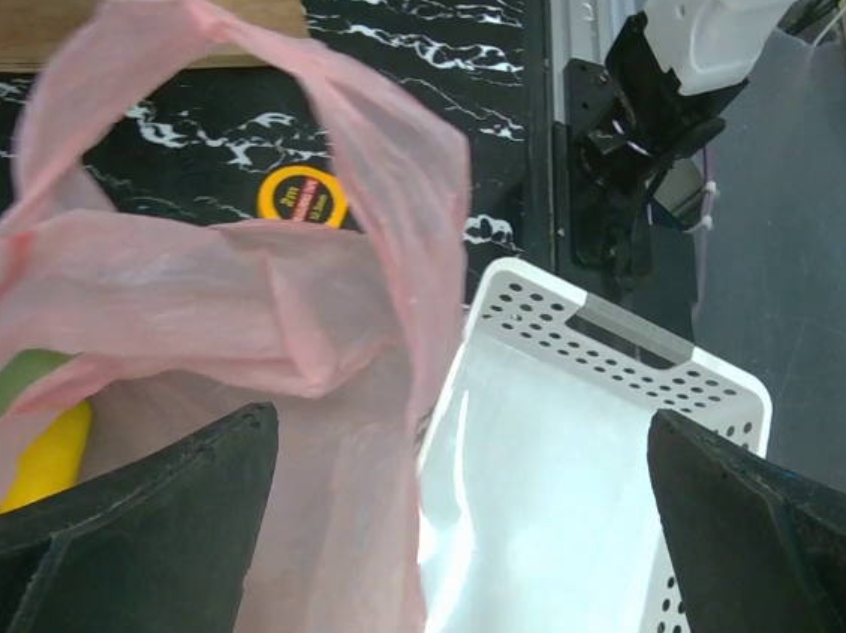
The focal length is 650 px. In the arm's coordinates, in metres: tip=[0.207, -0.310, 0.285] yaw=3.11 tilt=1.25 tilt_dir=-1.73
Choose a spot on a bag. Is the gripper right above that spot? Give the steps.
Bag: at (213, 319)
Going straight down, the gripper lands at: (310, 517)
Offset right in the picture ≈ -0.060 m
Offset up in the picture ≈ 0.055 m
Picture right, in the arm's axes = (cos(yaw), sin(yaw)) = (cos(3.11), sin(3.11)) = (-1.000, 0.032)
Picture up, in the arm's axes = (-sin(yaw), cos(yaw)) = (-0.032, -1.000)
Move = offset right × picture right + offset up × picture up = -0.060 × (-1.000, 0.032) + 0.055 × (-0.032, -1.000) = (0.058, -0.057) m
Target = tip + move = (0.207, -0.310) + (0.058, -0.057) = (0.265, -0.367) m
Distance to move = √(0.058² + (-0.057)²) = 0.081 m
Lined up (within 0.02 m)? 0.081 ≥ 0.02, so no
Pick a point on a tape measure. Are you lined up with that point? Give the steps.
Tape measure: at (301, 196)
Going straight down, the gripper lands at: (310, 517)
Offset right in the picture ≈ -0.024 m
Offset up in the picture ≈ 0.203 m
Picture right, in the arm's axes = (cos(yaw), sin(yaw)) = (cos(3.11), sin(3.11)) = (-1.000, 0.032)
Picture up, in the arm's axes = (-sin(yaw), cos(yaw)) = (-0.032, -1.000)
Move = offset right × picture right + offset up × picture up = -0.024 × (-1.000, 0.032) + 0.203 × (-0.032, -1.000) = (0.018, -0.204) m
Target = tip + move = (0.207, -0.310) + (0.018, -0.204) = (0.225, -0.514) m
Distance to move = √(0.018² + (-0.204)²) = 0.205 m
Lined up (within 0.02 m)? 0.205 ≥ 0.02, so no
